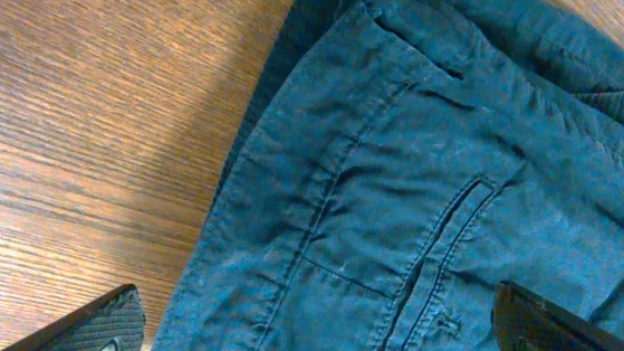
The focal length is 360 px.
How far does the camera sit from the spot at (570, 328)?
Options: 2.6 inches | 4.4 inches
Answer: 2.6 inches
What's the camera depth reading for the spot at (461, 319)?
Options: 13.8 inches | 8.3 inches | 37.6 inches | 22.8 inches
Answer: 8.3 inches
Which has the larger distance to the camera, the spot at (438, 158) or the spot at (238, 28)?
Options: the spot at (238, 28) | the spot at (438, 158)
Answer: the spot at (438, 158)
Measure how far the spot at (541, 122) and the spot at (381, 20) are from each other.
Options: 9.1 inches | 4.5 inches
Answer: 4.5 inches
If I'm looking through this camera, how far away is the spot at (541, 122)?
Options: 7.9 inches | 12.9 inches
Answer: 7.9 inches
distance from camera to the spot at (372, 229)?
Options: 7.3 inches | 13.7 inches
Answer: 7.3 inches
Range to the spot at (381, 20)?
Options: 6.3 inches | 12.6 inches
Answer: 6.3 inches
